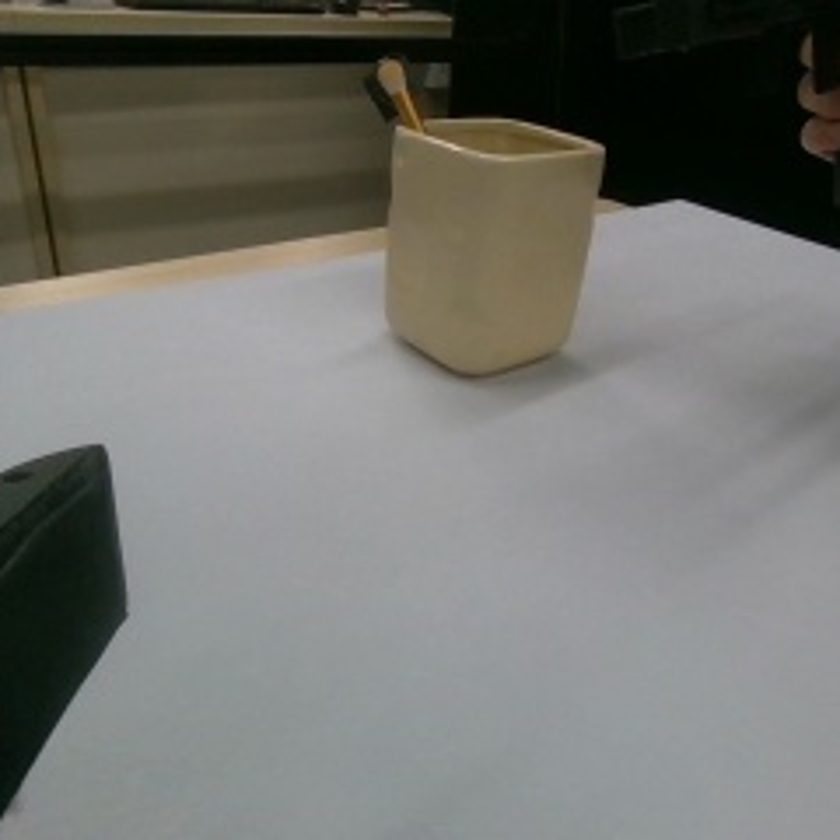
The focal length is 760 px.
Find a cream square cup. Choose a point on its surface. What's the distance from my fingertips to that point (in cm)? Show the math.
Where the fingertips would meet: pixel (475, 471), depth ≈ 11.4 cm
Cream square cup: pixel (495, 180), depth ≈ 32.8 cm
Ahead = object depth − fingertip depth = 32.8 − 11.4 = 21.4 cm
Right of the fingertips ≈ 2.7 cm
Down from the fingertips ≈ -11.2 cm
Straight-line distance = √(ahead² + right² + down²) = √(21.4² + 2.7² + (-11.2)²) = 24.3 cm
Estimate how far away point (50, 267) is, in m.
1.474
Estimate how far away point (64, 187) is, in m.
1.435
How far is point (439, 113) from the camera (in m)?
1.807
